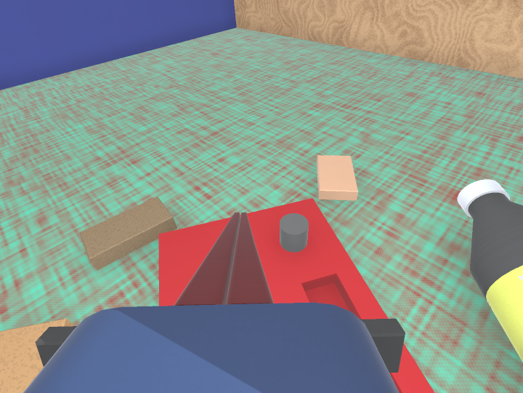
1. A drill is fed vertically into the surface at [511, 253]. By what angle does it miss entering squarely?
56 deg
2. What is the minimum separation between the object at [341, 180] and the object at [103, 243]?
13.8 cm
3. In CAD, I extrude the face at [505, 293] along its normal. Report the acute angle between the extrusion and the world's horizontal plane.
10 deg
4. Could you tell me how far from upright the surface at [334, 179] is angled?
90 deg
